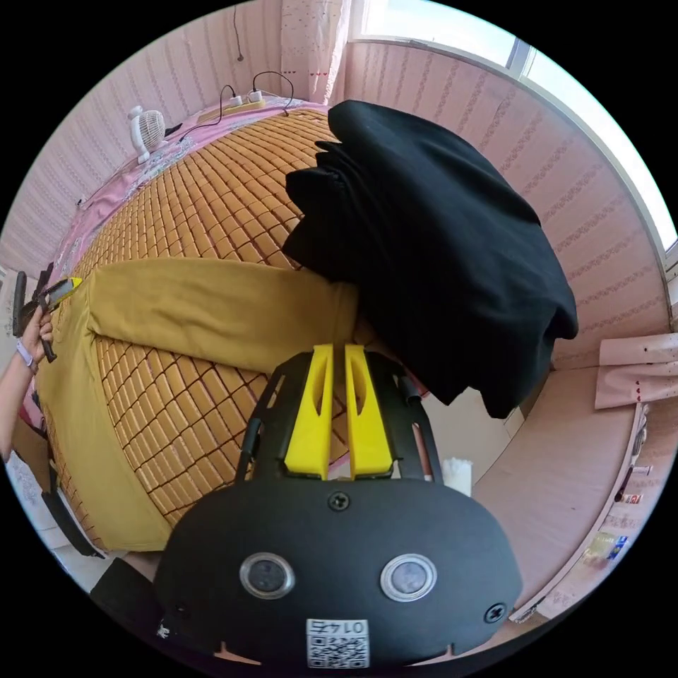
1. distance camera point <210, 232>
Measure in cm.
~22.5 cm.
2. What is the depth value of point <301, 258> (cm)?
~18.9 cm.
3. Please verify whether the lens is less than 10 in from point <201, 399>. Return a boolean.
True
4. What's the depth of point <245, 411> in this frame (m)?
~0.183 m.
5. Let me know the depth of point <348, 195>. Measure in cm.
~10.1 cm.
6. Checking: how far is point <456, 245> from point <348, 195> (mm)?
~70 mm.
